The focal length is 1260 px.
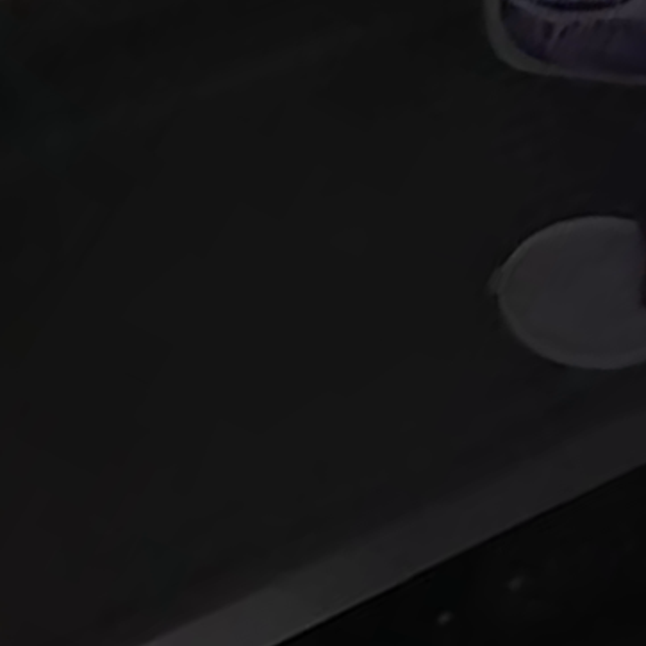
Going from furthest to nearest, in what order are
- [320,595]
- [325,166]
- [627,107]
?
1. [627,107]
2. [325,166]
3. [320,595]

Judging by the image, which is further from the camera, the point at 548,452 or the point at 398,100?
the point at 398,100

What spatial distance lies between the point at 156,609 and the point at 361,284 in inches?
9.63

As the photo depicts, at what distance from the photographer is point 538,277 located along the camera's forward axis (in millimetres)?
818

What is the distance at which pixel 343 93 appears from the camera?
0.893 m

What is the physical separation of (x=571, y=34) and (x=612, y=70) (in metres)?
0.042

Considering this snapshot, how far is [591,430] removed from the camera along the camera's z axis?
0.764 m

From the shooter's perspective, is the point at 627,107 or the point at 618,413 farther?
the point at 627,107

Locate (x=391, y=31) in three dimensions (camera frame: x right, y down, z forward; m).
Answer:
(0.056, -0.238, 1.017)

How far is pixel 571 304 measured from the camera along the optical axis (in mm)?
798

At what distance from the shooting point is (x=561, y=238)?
83.9 centimetres

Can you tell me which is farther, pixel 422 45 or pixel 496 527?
pixel 422 45

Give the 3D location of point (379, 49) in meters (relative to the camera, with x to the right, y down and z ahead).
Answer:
(0.044, -0.216, 0.984)

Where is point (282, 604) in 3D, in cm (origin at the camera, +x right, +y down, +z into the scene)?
(-2.3, 16.1, 73.3)

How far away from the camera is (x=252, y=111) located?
2.768 feet

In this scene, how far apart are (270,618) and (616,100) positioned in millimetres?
461

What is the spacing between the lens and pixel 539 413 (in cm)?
76.5

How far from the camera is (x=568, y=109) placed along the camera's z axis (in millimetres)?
924

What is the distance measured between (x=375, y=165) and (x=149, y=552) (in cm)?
29.7

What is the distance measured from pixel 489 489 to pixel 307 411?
0.419ft

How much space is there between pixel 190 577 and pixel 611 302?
31.9 centimetres

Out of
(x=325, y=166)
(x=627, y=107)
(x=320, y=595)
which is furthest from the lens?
(x=627, y=107)

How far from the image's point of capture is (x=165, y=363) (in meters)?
0.840
